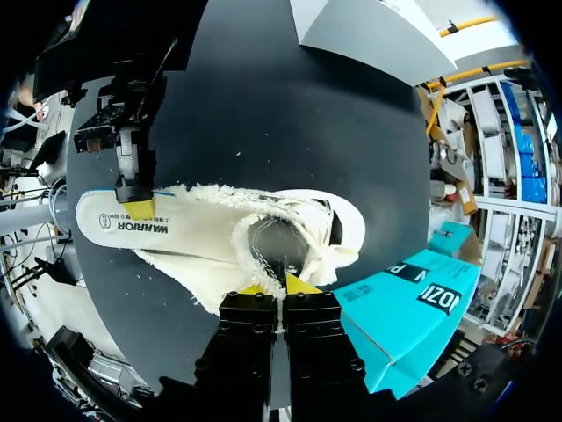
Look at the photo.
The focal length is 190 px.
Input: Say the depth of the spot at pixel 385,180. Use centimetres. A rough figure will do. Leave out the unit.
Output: 27
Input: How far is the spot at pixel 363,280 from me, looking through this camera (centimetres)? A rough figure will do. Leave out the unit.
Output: 27
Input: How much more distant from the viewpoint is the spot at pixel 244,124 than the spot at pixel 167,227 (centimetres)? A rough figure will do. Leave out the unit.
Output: 9
